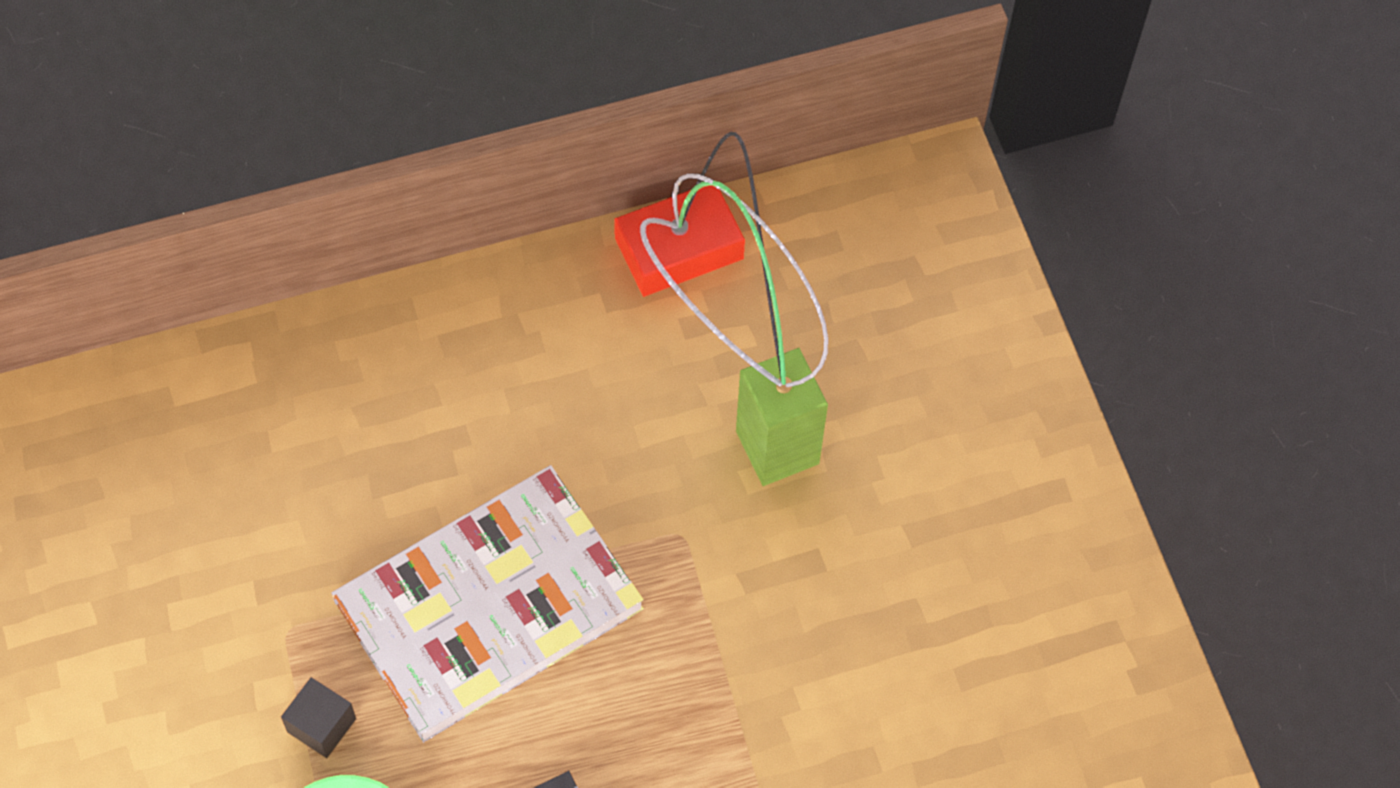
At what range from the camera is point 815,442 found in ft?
7.929

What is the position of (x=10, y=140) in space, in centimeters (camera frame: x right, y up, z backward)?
(-99.8, 36.7, -365.9)

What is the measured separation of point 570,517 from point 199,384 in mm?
401

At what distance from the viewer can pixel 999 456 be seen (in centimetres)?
247.9

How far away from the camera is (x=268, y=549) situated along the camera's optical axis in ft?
7.951

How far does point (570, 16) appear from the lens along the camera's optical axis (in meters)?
3.768

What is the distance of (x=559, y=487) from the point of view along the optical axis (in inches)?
95.62

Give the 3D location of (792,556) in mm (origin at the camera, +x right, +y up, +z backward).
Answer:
(89, -156, -2430)

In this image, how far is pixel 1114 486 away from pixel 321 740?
0.800m

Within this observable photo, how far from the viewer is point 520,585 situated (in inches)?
93.87

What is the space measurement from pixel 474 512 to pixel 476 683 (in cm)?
17.2

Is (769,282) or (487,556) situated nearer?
(769,282)

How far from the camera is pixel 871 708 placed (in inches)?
93.09

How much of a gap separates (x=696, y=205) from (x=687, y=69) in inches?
48.09

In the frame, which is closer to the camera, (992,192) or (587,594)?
(587,594)

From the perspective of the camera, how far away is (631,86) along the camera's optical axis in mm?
3717

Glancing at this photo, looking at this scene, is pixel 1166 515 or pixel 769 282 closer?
pixel 769 282
